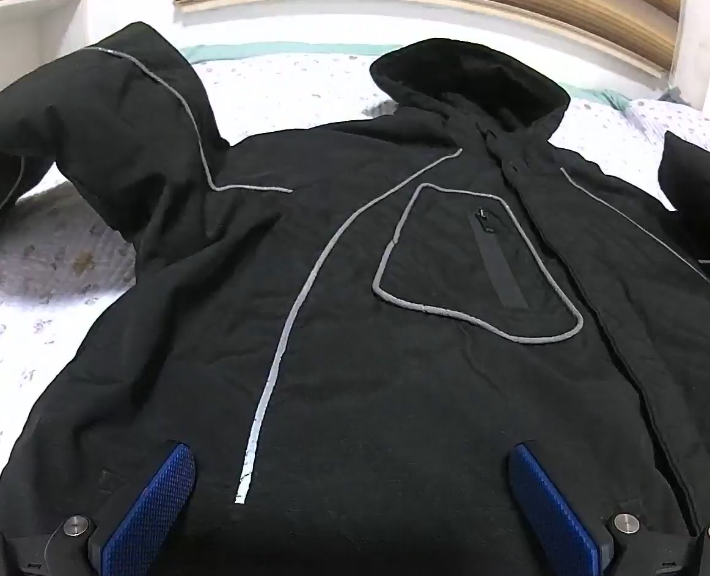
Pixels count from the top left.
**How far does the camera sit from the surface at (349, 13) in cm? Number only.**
74

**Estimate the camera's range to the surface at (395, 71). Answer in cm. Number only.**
45

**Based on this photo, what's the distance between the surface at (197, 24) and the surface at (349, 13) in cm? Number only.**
37

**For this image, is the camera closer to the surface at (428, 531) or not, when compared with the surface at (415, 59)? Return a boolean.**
true

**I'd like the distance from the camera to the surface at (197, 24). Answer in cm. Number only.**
71

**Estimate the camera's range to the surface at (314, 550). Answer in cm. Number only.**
9

